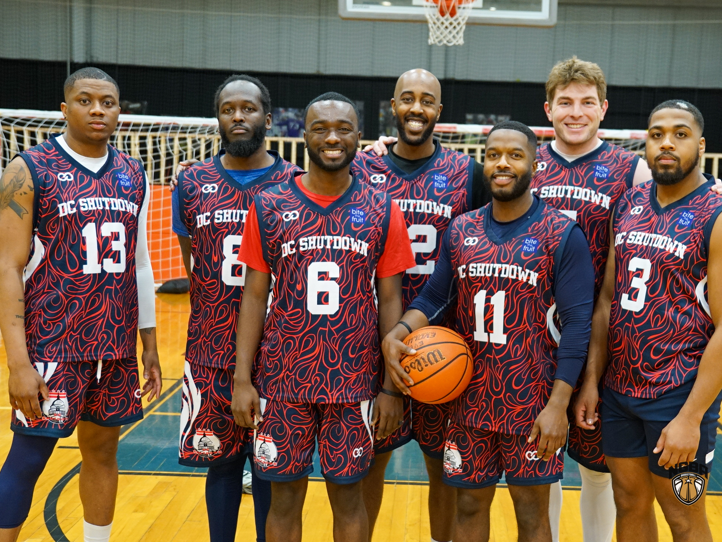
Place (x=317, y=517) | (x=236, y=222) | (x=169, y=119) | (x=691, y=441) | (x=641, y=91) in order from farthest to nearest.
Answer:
(x=641, y=91) → (x=169, y=119) → (x=317, y=517) → (x=236, y=222) → (x=691, y=441)

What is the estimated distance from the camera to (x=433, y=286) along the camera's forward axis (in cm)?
261

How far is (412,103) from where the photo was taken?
9.22 ft

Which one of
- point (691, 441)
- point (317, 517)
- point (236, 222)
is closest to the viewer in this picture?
point (691, 441)

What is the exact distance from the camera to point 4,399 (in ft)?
18.2

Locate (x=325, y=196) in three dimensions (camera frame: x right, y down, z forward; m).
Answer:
(-0.12, -0.26, 2.51)

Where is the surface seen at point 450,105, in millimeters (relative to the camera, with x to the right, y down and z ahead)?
(1702, -3147, 13612)

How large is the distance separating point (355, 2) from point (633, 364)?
538cm

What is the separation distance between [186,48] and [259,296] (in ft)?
40.9

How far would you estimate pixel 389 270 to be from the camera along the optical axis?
253 cm

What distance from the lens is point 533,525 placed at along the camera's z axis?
2421 mm

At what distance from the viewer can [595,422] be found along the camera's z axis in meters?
2.67

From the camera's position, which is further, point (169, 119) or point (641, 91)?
point (641, 91)

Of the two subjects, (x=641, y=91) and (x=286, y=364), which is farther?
(x=641, y=91)

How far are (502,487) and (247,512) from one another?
59.5 inches

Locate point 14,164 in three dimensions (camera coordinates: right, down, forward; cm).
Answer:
(-127, -39, 265)

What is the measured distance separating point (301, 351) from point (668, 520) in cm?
136

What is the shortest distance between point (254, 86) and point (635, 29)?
12.6 meters

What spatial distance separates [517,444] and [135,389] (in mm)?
1504

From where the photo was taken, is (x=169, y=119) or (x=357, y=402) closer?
(x=357, y=402)

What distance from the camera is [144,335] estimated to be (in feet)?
9.87

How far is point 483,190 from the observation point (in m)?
2.88

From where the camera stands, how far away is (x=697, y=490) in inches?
91.1
